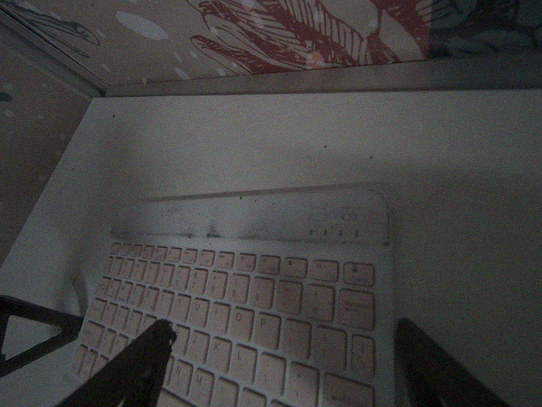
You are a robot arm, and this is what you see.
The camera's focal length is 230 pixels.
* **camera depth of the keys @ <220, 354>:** 13 cm
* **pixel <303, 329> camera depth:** 11 cm
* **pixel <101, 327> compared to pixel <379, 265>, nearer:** pixel <379, 265>
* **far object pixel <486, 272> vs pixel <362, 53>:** pixel <362, 53>
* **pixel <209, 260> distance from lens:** 15 cm
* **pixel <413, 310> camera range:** 9 cm
